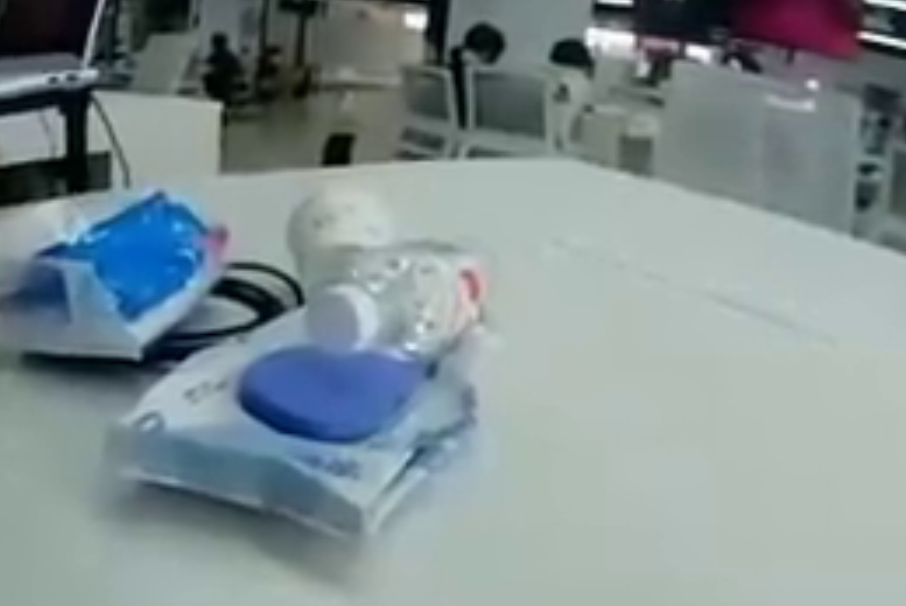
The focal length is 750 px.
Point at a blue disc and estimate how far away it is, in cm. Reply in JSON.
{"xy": [306, 394], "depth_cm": 30.9}
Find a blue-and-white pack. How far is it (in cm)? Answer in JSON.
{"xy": [194, 439], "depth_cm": 25.4}
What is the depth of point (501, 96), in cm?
333.2
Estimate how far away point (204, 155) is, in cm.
221.3
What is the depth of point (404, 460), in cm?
27.4
